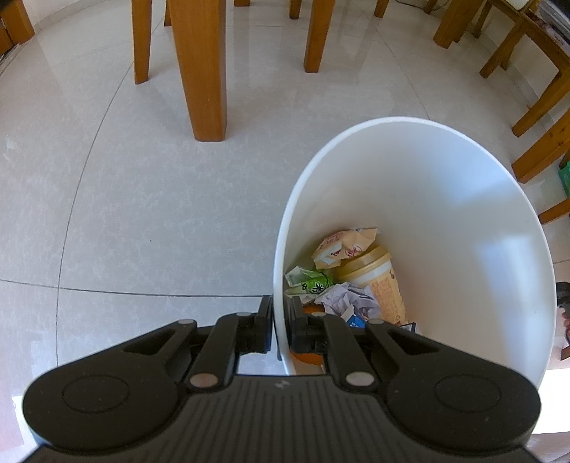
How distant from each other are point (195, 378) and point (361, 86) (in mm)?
696

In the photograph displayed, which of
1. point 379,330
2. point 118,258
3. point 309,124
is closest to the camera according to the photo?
point 379,330

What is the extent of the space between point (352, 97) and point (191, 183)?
18.05 inches

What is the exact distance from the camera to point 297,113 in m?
0.427

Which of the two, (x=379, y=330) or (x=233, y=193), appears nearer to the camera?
(x=379, y=330)

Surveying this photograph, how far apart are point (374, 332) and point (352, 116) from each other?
519 mm

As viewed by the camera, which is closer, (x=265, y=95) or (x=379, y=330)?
(x=379, y=330)

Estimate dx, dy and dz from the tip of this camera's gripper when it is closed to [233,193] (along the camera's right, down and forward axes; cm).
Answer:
(-9.5, -11.3, 23.0)

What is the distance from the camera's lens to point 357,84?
49.2 centimetres

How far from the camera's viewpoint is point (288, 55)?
0.493m

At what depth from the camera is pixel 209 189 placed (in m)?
0.354

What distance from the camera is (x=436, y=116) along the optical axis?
500mm

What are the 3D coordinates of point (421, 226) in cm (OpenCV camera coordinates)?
(14.5, -1.4, 20.8)

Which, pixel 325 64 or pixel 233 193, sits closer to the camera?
pixel 233 193

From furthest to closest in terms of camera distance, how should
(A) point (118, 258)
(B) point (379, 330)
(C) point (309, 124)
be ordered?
1. (C) point (309, 124)
2. (A) point (118, 258)
3. (B) point (379, 330)

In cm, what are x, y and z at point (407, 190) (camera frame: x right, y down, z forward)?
(11.4, -4.7, 18.4)

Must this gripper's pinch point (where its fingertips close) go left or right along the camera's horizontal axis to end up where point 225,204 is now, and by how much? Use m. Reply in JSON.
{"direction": "left", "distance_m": 0.107}

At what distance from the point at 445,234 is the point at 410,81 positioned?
0.704 meters

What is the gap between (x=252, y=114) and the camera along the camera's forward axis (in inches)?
16.05

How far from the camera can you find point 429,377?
0.150 ft

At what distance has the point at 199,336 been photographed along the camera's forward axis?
7.9cm

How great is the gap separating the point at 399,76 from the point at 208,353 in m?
0.887

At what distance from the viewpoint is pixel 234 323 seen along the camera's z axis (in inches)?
3.30

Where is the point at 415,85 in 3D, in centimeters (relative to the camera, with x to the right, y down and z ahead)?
(44.9, -54.7, 52.6)

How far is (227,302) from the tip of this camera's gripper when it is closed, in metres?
0.225

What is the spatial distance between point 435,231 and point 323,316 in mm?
187

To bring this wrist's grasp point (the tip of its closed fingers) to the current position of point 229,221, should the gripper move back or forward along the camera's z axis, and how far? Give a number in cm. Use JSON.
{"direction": "forward", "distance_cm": 21.7}
